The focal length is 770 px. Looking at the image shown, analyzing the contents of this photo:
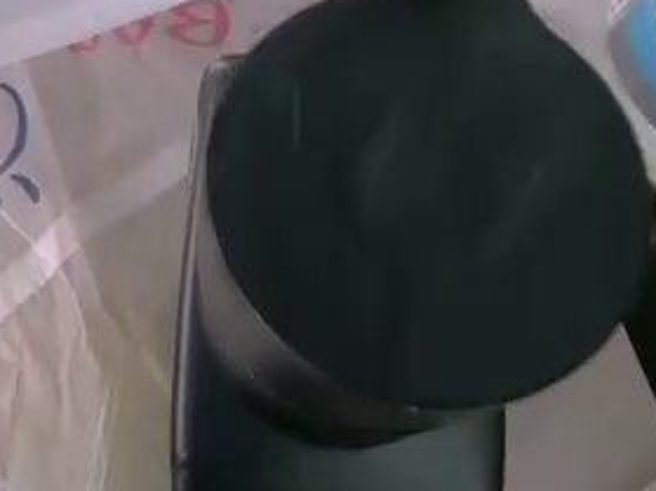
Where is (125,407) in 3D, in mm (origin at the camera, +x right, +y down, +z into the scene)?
(-49, 39, 182)

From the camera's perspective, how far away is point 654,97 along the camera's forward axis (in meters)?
0.163

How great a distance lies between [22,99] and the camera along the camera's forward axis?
186 millimetres

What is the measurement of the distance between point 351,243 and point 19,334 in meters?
0.145

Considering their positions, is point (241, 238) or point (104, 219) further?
point (104, 219)

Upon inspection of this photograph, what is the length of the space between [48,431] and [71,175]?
64 mm

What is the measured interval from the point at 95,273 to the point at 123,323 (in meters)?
0.014

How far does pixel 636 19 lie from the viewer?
16.2 cm

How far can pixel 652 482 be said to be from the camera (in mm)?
193

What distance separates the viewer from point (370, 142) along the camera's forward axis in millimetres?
61

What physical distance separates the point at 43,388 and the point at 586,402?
132mm

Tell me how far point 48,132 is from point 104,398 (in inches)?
2.69

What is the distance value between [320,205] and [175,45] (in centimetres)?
15.2

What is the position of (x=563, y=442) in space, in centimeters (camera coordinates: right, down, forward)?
(5.6, 4.8, 19.7)

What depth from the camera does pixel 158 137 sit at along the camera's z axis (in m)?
0.195

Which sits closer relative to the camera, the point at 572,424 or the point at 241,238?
the point at 241,238

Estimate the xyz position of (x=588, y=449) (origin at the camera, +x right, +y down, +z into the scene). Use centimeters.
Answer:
(6.2, 4.9, 19.7)

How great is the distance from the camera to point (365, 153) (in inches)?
2.40

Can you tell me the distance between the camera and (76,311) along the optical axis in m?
0.184

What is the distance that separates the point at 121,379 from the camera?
183mm
